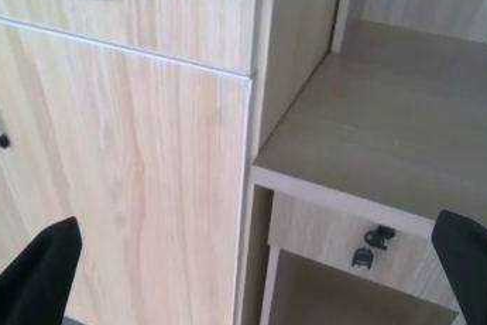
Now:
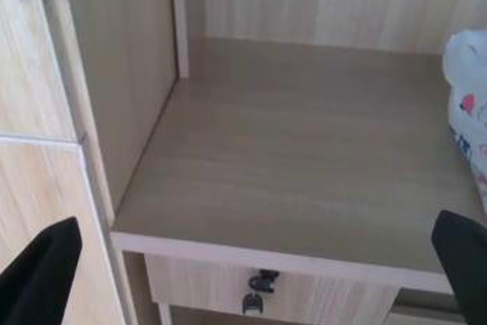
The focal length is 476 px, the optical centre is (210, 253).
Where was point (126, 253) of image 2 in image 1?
[257, 188]
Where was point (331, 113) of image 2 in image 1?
[474, 104]
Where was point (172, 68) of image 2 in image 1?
[327, 40]
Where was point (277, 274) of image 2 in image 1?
[393, 234]
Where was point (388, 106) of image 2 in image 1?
out of view
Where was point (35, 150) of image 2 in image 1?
[211, 79]
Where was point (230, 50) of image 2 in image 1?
[383, 34]
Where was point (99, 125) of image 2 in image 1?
[269, 66]
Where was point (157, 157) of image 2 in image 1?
[301, 114]
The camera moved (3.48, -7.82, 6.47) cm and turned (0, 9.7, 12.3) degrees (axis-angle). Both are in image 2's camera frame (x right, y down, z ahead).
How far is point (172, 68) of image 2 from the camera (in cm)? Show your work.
Match in image 1: (327, 40)
Lens distortion: small
Corrected for the turn = (327, 40) rotated by (0, -9.7, -12.3) degrees = (198, 33)
Shift in y = 33 - 68 = -35 px
Pixels from centre = 33 - 253 = -220 px
Depth = (focal length · move down - pixels from centre · move ahead) / shift = (476 · (-7.82) - (-220) · 6.47) / (-35) = (-3722.32 - (-1423.4)) / (-35) = -2298.92 / (-35) = 65.7 cm
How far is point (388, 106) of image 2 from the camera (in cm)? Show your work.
Match in image 1: out of view, so can't triangulate
Depth ≈ 63.1 cm
